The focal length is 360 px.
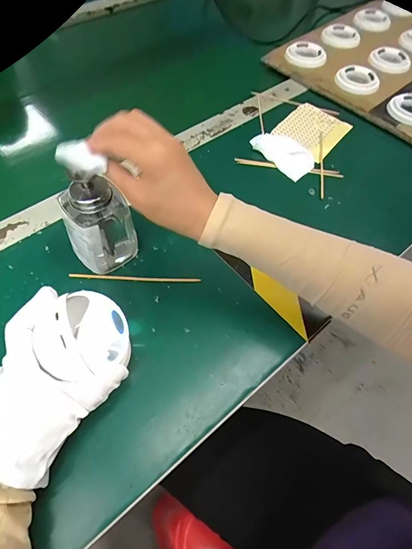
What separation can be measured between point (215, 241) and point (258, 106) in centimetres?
39.8

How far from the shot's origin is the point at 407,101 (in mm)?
620

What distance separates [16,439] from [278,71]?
0.699m

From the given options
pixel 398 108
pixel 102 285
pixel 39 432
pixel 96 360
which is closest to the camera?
pixel 39 432

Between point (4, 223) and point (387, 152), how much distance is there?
620mm

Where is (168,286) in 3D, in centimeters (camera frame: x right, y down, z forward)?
(-4.1, 1.3, 39.6)

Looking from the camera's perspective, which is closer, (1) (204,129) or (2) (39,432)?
(2) (39,432)

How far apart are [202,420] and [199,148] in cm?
38.6

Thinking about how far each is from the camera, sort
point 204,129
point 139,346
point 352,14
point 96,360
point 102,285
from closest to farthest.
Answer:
1. point 96,360
2. point 139,346
3. point 102,285
4. point 204,129
5. point 352,14

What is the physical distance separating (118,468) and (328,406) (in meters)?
0.967

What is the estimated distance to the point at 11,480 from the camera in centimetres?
24.6

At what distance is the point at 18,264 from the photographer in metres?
0.403

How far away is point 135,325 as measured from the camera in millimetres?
364

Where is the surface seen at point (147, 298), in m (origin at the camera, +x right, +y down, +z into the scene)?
(-0.063, 0.026, 0.385)

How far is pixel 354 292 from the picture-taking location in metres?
0.293

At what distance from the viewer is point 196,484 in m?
0.503

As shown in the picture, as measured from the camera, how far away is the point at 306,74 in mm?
662

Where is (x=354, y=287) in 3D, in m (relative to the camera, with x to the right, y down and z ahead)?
(0.120, 0.010, 0.291)

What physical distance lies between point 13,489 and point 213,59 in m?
0.810

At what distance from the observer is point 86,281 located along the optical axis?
0.394 meters

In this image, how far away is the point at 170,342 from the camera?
35.6 centimetres

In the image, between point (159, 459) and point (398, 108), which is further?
point (398, 108)

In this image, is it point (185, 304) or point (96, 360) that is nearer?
point (96, 360)
